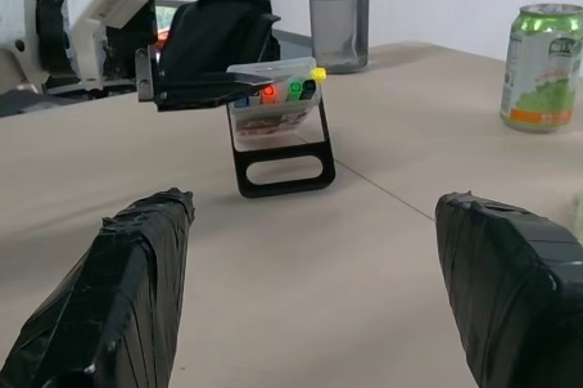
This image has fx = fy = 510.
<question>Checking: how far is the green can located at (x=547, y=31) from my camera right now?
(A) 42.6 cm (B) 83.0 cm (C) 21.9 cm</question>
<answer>A</answer>
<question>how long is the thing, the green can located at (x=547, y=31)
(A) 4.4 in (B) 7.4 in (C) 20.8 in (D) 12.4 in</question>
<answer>A</answer>
